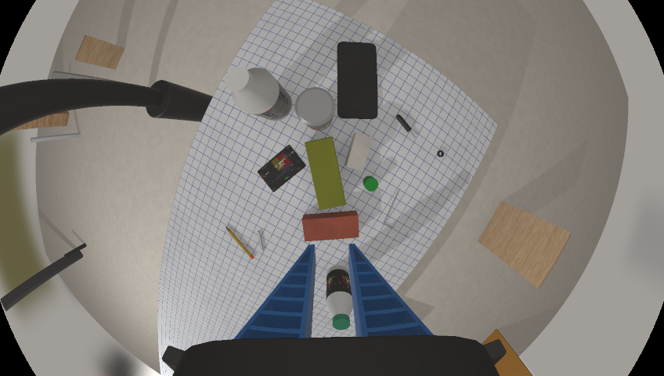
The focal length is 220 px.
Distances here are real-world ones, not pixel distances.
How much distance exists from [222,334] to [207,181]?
0.50m

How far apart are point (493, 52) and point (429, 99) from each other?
145.1 cm

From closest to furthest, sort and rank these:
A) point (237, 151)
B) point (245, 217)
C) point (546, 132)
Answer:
point (237, 151), point (245, 217), point (546, 132)

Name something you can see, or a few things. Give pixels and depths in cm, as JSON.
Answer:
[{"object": "cap", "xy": [370, 183], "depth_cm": 40.0}, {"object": "card", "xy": [281, 168], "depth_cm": 41.6}, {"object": "can", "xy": [315, 108], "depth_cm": 26.8}, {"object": "block", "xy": [325, 172], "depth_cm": 37.4}, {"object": "bottle", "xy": [258, 92], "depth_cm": 23.8}]

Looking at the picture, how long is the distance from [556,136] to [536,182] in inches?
20.77

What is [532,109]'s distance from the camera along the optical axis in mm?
1156

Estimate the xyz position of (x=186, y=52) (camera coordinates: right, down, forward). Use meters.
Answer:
(-0.984, -0.915, 1.047)

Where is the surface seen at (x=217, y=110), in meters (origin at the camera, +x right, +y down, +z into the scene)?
(-0.237, -0.161, 0.388)

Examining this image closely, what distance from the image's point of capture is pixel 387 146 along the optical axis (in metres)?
0.41

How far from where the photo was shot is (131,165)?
119.6 cm

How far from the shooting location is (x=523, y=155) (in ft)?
4.06

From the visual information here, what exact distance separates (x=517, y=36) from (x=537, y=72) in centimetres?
35.6

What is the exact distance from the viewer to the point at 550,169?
4.152ft

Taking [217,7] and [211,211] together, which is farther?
[217,7]

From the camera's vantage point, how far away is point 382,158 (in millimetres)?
417

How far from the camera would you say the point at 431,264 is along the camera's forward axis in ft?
4.58

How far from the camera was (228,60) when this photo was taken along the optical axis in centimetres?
108.2

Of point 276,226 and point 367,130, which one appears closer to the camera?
point 367,130
